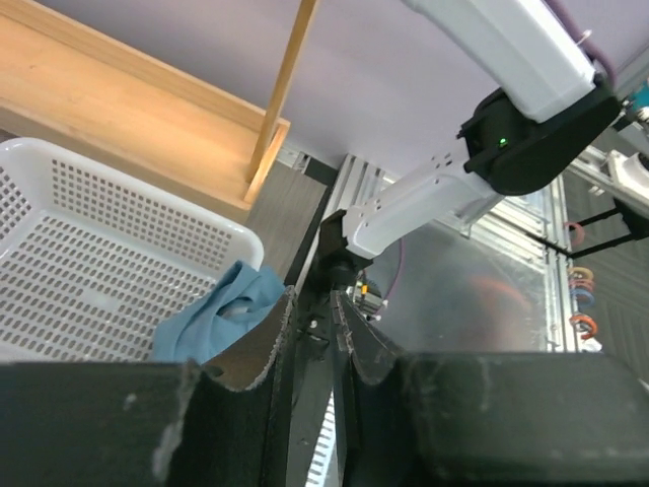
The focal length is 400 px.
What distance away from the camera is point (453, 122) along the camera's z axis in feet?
2.41

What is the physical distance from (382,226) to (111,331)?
14.77 inches

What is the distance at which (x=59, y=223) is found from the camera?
0.56m

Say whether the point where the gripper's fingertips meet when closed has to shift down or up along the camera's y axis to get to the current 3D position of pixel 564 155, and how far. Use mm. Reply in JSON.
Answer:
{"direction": "up", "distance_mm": 100}

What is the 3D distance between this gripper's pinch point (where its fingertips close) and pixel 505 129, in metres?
0.31

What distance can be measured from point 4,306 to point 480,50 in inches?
23.14

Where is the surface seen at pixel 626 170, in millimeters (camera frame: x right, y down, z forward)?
(899, -223, 1175)

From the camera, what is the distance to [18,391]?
3.2 centimetres

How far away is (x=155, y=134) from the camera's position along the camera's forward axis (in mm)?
689

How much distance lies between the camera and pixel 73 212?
56.0cm

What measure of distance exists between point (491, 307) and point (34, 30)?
3.246ft

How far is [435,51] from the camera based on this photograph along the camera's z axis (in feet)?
2.12

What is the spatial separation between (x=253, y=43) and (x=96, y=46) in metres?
0.28

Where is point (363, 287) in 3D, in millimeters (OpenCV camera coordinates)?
(66, 73, 694)

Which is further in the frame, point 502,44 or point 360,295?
point 360,295

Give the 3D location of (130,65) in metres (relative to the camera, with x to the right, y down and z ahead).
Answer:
(-0.357, -0.330, 0.722)

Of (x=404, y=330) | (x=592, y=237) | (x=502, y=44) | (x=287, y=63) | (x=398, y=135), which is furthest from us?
(x=592, y=237)

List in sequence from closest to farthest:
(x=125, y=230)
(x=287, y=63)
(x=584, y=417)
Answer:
1. (x=584, y=417)
2. (x=287, y=63)
3. (x=125, y=230)

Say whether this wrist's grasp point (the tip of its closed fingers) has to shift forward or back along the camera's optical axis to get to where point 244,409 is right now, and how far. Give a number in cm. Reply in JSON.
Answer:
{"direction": "back", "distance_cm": 10.2}

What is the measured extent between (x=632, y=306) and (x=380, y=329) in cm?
238.2

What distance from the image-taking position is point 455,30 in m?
0.29

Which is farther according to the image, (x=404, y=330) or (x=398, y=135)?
(x=398, y=135)

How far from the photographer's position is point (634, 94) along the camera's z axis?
678 mm

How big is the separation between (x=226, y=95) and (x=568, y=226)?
0.89 meters

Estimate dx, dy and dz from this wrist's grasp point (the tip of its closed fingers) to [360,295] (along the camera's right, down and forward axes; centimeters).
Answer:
(6.4, 6.8, 53.6)

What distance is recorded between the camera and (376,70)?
27.50 inches

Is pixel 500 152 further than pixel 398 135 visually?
No
